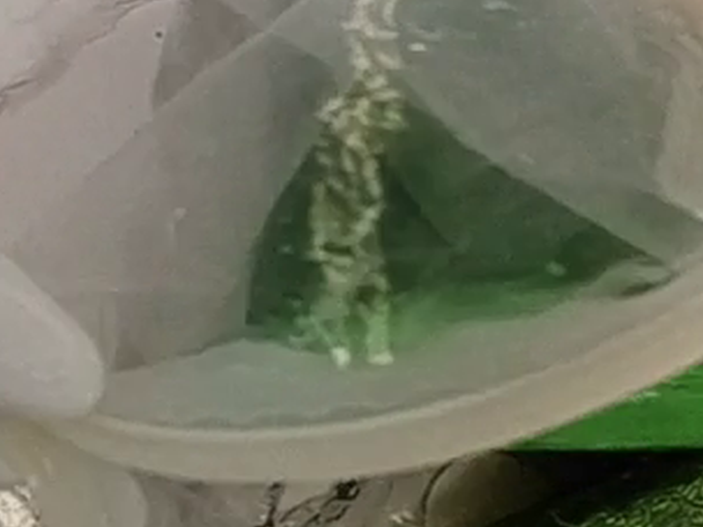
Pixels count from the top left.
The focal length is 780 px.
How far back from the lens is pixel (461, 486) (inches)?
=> 5.8 in
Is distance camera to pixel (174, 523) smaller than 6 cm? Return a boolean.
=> false
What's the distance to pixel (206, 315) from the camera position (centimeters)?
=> 14.5 cm
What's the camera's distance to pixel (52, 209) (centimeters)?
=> 15.3 cm
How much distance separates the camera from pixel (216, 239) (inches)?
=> 6.1 in
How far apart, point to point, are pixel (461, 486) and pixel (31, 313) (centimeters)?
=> 8.8 cm
